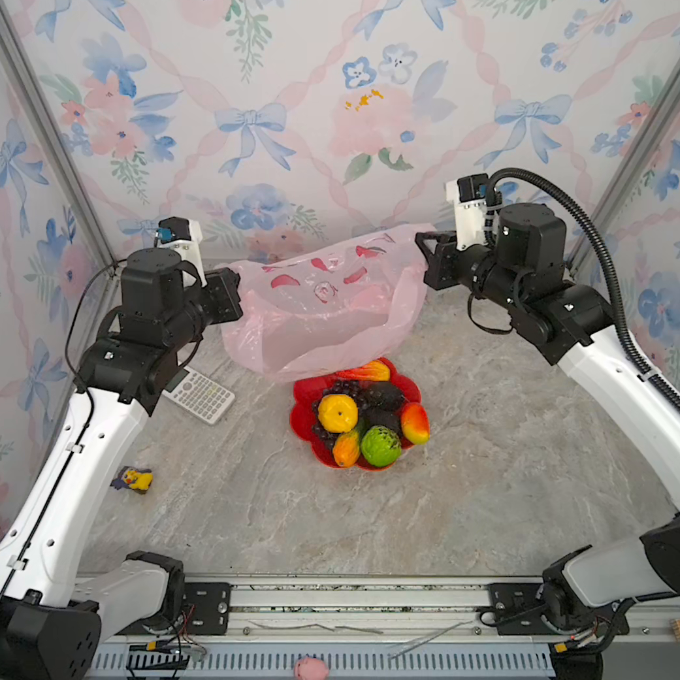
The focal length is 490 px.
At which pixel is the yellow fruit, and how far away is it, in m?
(338, 413), 0.866 m
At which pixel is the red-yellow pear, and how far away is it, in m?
(415, 420), 0.880 m
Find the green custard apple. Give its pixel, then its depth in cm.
(379, 445), 83.0 cm
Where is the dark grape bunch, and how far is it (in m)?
(354, 388), 0.973 m
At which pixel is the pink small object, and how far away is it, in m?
(307, 667), 0.691 m
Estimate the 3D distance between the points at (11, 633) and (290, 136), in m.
0.910
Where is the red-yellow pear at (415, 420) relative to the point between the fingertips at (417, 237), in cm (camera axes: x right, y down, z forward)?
2.8, 30.8, 14.9
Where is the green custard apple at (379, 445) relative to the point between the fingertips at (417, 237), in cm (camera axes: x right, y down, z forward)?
-4.3, 33.9, 9.8
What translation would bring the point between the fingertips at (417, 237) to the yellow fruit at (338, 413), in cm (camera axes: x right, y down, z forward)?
-11.2, 29.1, 13.5
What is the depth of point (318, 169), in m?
1.087
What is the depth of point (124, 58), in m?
0.898
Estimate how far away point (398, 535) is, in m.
0.833
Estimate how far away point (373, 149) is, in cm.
105.6
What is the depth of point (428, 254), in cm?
70.6
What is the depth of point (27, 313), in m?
0.918
